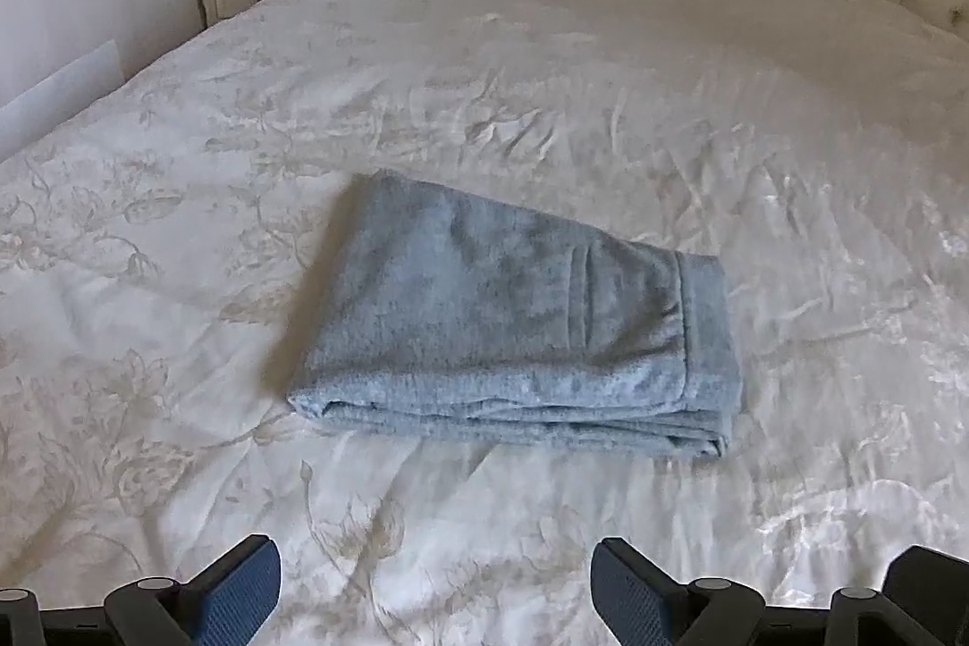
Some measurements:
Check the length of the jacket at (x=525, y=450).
jacket not found

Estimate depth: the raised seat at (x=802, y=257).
not in this picture

At which pixel can you see the bed, and how far away, in millimetres?
(x=844, y=177), 630 mm

Sanity check: how long is the folded pants at (x=515, y=329) really?
306 mm

